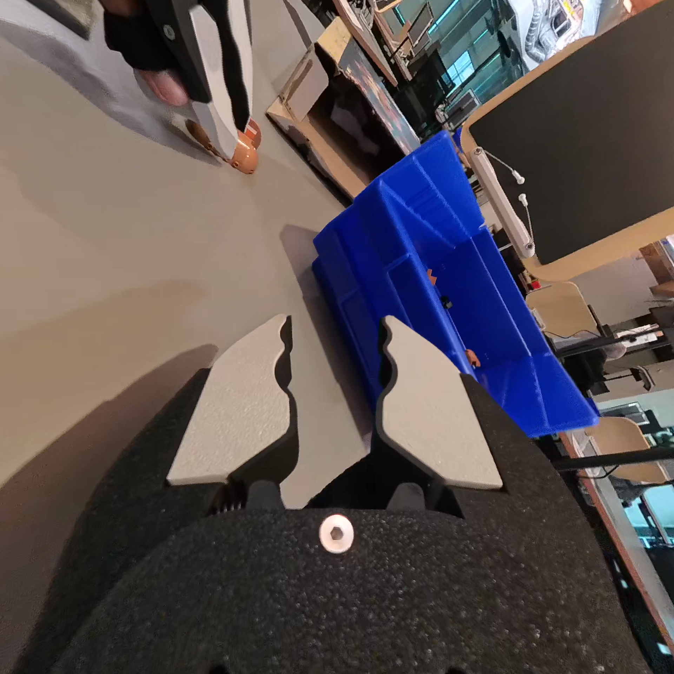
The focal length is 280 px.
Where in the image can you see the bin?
[419,255]

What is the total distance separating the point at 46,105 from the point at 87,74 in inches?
1.98

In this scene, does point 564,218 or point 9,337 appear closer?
point 9,337

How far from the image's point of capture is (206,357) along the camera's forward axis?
172mm

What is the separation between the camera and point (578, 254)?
0.466 meters

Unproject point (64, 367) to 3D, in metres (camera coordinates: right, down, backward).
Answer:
(-0.120, 0.013, -0.124)

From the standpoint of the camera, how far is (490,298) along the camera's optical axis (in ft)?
1.393

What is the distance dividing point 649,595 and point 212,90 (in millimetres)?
2496

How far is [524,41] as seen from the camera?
4.698 metres

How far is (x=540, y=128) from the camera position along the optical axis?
0.470 m

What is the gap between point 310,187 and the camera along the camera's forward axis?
13.71 inches

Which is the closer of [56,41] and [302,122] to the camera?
[56,41]

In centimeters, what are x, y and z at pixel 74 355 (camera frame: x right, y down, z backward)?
(-11.9, 0.8, -12.8)

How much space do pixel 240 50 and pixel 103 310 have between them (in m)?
0.206

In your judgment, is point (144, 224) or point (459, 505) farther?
point (144, 224)

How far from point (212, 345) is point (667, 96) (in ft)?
2.358

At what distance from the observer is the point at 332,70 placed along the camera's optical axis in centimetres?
36.2

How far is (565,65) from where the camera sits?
45.3cm
